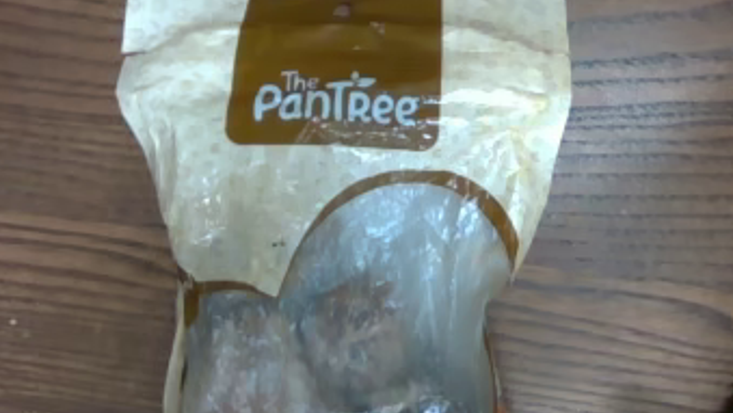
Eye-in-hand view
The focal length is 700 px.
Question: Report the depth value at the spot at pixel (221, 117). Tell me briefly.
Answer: 23.5 cm, roughly.

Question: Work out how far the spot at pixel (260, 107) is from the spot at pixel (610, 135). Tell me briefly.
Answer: Best guess: 12.6 cm.

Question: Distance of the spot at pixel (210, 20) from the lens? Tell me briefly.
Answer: 25.4 cm from the camera.

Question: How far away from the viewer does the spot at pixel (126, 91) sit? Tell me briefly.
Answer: That's 24.6 cm.

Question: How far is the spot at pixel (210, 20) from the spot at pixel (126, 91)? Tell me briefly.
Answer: Roughly 3.8 cm.

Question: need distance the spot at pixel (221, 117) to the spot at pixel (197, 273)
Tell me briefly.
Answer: Roughly 5.1 cm.

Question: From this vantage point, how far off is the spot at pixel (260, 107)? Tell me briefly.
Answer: Depth: 23.4 cm.

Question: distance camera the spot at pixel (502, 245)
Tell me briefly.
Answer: It's 23.5 cm away.

